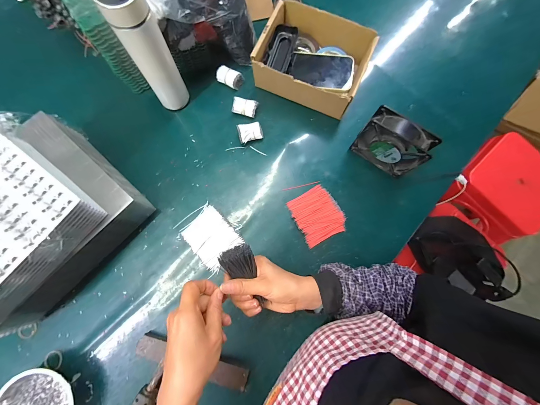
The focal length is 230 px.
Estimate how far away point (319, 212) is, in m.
0.462
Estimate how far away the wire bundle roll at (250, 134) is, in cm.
49.4
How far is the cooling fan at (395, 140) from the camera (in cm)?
44.3
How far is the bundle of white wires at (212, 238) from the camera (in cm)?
45.7
